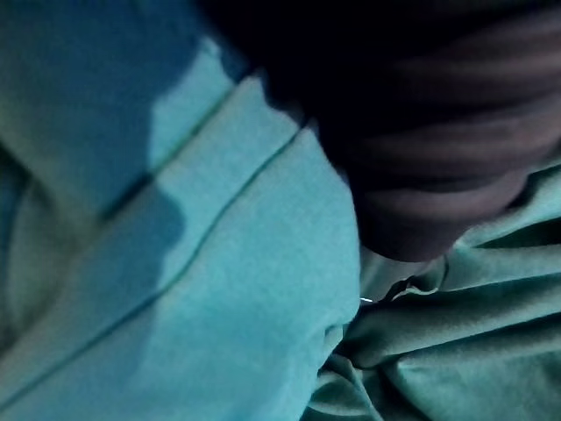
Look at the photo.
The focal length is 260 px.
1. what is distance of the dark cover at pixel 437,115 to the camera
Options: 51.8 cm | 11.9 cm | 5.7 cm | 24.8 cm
5.7 cm
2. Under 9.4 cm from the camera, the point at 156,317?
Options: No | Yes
Yes
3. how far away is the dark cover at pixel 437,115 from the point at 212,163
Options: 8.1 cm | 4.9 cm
4.9 cm
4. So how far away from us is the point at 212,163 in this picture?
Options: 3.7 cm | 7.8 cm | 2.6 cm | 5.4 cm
5.4 cm
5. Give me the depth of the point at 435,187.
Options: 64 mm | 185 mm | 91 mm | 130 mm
64 mm
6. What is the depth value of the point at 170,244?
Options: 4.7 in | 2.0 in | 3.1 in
2.0 in
